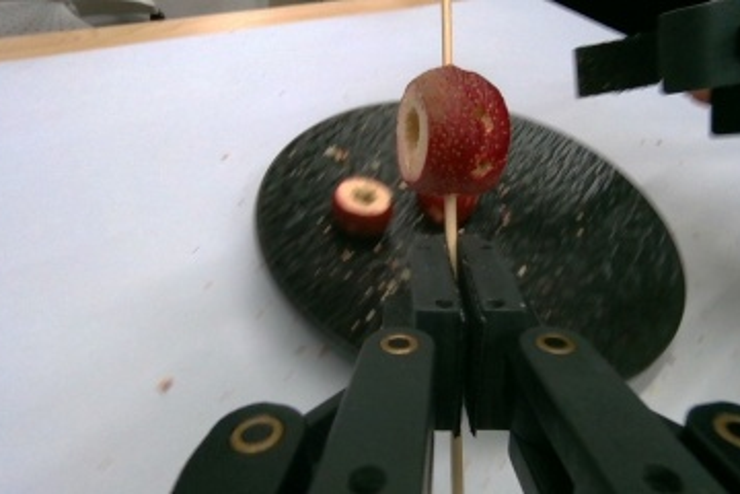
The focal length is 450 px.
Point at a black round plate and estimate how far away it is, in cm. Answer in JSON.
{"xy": [570, 221], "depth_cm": 24.5}
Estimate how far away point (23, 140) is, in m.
0.251
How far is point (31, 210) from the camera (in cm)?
21.6
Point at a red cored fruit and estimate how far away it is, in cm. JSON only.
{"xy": [451, 120], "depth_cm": 8.0}
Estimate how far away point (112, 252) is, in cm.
20.4
